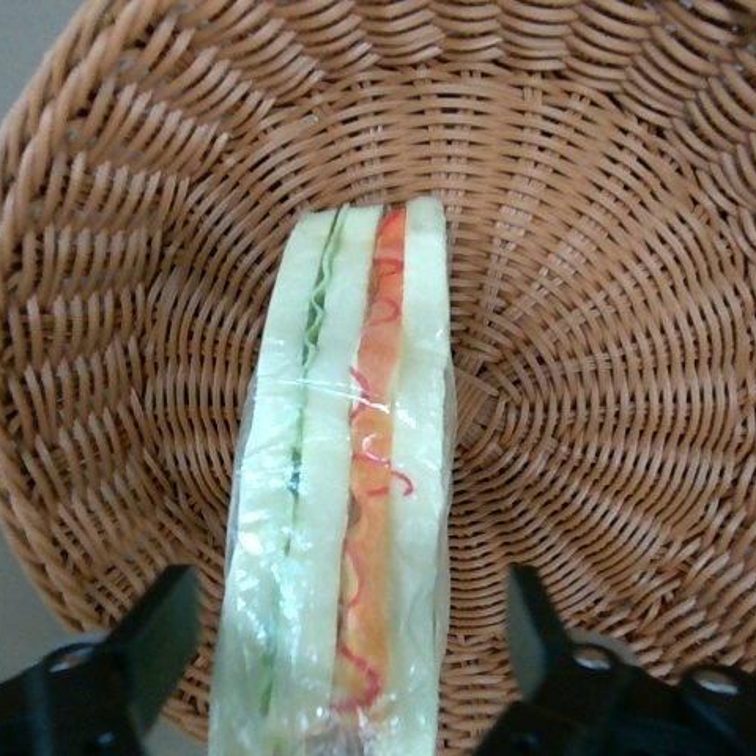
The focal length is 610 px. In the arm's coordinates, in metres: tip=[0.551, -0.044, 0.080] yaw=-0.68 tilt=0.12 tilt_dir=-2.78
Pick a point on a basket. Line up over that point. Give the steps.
Basket: pixel (649, 315)
Spot straight below the gripper: (355, 581)
Error right in the picture ≈ 0.093 m
Error up in the picture ≈ 0.061 m
Picture right, in the arm's axes = (cos(yaw), sin(yaw)) = (cos(-0.68), sin(-0.68)) = (0.778, -0.629)
Picture up, in the arm's axes = (-sin(yaw), cos(yaw)) = (0.629, 0.778)
Move = error right × picture right + error up × picture up = 0.093 × (0.778, -0.629) + 0.061 × (0.629, 0.778) = (0.111, -0.011) m
New position = tip + move = (0.551, -0.044) + (0.111, -0.011) = (0.662, -0.055) m
Length of the move = √(0.111² + (-0.011)²) = 0.112 m
Already lined up (within 0.02 m)? 0.112 ≥ 0.02, so no
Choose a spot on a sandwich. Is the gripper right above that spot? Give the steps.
Sandwich: pixel (350, 520)
Spot straight below the gripper: (355, 581)
Error right in the picture ≈ 0.002 m
Error up in the picture ≈ 0.027 m
Picture right, in the arm's axes = (cos(yaw), sin(yaw)) = (cos(-0.68), sin(-0.68)) = (0.778, -0.629)
Picture up, in the arm's axes = (-sin(yaw), cos(yaw)) = (0.629, 0.778)
Move = error right × picture right + error up × picture up = 0.002 × (0.778, -0.629) + 0.027 × (0.629, 0.778) = (0.019, 0.020) m
New position = tip + move = (0.551, -0.044) + (0.019, 0.020) = (0.570, -0.024) m
Length of the move = √(0.019² + 0.020²) = 0.028 m
Lined up (within 0.02 m)? 0.028 ≥ 0.02, so no
